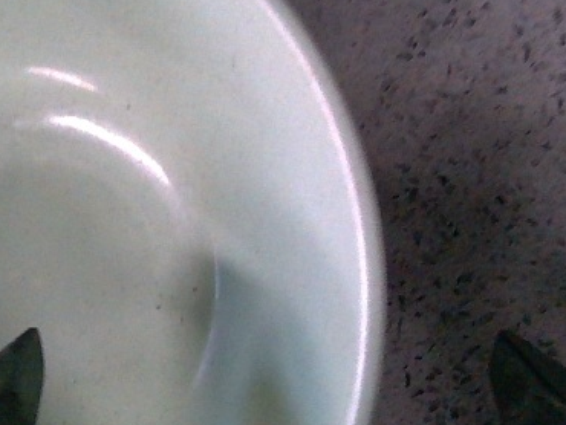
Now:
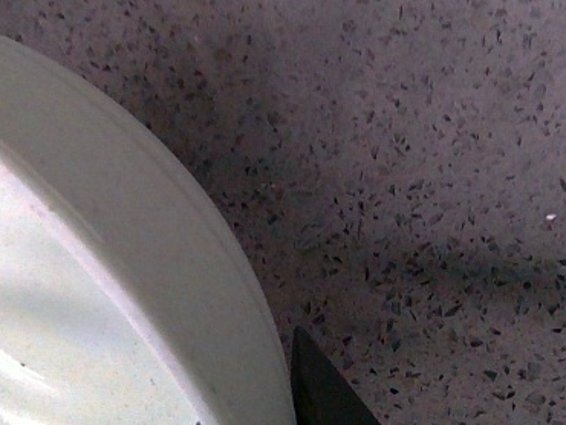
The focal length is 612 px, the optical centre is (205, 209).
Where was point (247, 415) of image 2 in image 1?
on the gripper
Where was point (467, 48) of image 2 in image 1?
[528, 119]
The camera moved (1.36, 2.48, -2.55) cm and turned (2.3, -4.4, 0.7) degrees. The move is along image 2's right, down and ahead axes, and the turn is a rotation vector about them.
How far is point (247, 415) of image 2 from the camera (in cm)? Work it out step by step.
Same point in image 1: it moves with the camera, so can't triangulate
Depth by eye ≈ 6.3 cm
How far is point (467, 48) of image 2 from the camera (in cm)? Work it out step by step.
Same point in image 1: (528, 119)
Lens distortion: small
With the camera's turn undone = (528, 119) rotated by (-2.3, 4.4, -0.7) degrees = (588, 136)
Shift in x = 588 - 467 = 121 px
Pixels from centre = 588 - 205 = 383 px
Depth = (focal length · move right - pixels from centre · move ahead) / shift = (612 · 1.36 - 383 · (-2.55)) / 121 = (832.32 - (-976.65)) / 121 = 1808.97 / 121 = 15.0 cm
